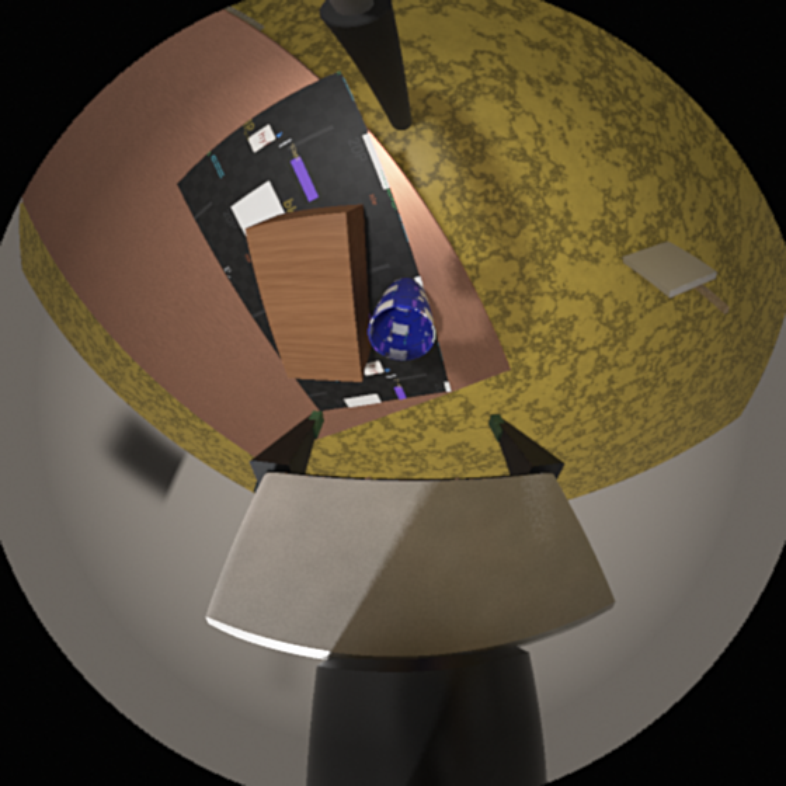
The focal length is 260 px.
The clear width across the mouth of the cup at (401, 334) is 8 cm.
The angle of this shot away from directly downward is 47 degrees.
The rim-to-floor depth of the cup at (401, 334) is 11 cm.
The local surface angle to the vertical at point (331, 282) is 90 degrees.
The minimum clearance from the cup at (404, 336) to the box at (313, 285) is 2 cm.
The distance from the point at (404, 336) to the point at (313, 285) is 15 cm.
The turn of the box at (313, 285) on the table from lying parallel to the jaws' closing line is 89 degrees.
